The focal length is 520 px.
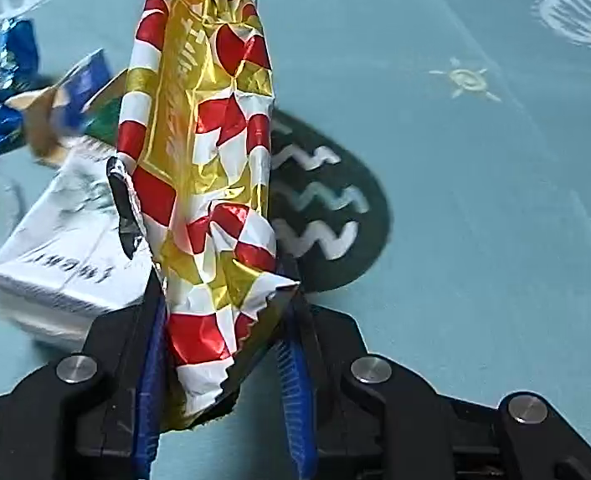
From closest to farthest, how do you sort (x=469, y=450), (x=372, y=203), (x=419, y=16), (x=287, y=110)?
(x=469, y=450), (x=372, y=203), (x=287, y=110), (x=419, y=16)

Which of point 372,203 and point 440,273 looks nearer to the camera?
point 440,273

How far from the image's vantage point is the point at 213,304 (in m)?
0.099

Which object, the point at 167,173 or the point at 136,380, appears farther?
the point at 167,173

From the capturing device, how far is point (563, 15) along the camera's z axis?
0.402 m

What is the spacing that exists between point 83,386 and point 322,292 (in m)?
0.131

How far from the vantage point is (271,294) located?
0.096 metres

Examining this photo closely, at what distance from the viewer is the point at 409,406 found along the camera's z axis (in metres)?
0.074

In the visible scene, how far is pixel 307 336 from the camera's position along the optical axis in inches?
3.62

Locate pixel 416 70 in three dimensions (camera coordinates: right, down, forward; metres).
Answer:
(0.079, -0.104, 0.309)

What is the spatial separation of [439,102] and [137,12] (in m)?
0.231

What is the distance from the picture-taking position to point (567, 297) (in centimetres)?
19.7

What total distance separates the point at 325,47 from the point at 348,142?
0.334 feet

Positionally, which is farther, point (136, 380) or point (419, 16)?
point (419, 16)

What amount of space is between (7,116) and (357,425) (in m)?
0.239

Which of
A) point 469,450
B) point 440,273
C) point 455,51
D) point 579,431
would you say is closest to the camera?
point 469,450

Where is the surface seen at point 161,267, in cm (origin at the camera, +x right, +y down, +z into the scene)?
(-2.7, 0.6, 10.2)

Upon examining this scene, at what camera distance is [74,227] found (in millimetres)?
159

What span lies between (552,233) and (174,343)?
192 millimetres

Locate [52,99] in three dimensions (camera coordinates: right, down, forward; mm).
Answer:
(-118, -66, 225)

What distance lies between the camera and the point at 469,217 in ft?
0.743

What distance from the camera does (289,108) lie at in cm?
27.3

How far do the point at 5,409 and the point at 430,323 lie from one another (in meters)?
0.154
